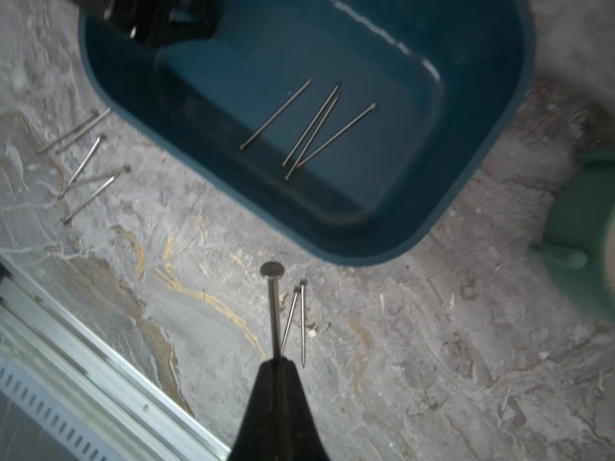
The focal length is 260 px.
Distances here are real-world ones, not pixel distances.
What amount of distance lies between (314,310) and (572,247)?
0.600 feet

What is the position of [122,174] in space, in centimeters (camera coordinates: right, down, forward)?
(-17.1, -4.7, 22.2)

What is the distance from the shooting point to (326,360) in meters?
0.24

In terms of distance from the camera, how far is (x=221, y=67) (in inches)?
8.17

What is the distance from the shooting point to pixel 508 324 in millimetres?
226

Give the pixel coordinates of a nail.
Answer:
(275, 315)

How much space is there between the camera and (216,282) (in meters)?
0.23

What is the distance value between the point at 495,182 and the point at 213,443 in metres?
0.34

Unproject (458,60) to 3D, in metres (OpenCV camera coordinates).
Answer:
(0.103, -0.109, 0.189)

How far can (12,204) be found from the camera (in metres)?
0.23

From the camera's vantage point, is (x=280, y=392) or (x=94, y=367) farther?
(x=94, y=367)

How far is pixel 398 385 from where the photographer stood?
23.6cm

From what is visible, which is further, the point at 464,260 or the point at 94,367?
the point at 94,367

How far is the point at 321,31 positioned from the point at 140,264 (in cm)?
24.5

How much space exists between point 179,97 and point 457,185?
0.714 ft

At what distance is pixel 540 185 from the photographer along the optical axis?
0.695 ft

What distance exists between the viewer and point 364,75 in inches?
8.09

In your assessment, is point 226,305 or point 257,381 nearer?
point 257,381
